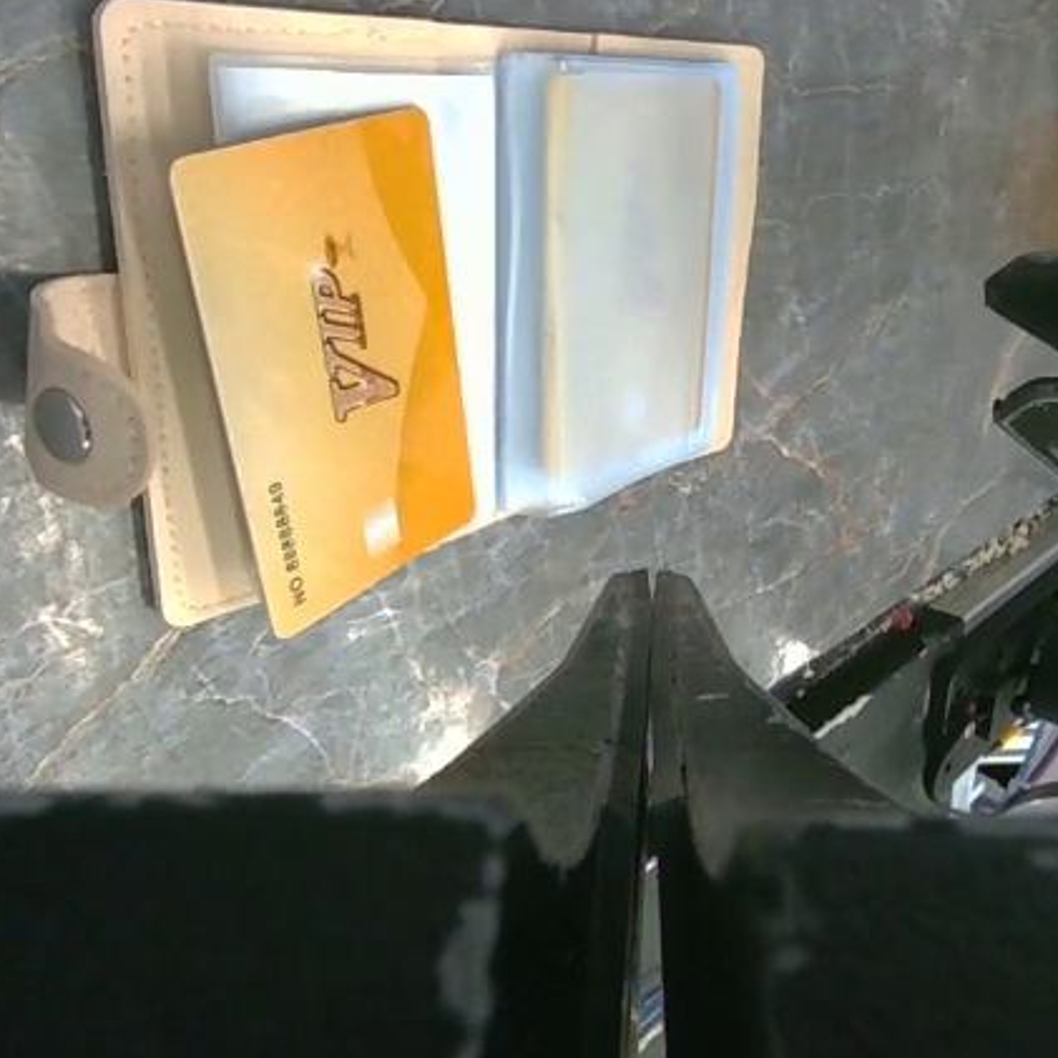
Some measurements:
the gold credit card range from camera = 180 millimeters
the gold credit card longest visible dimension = 84 millimeters
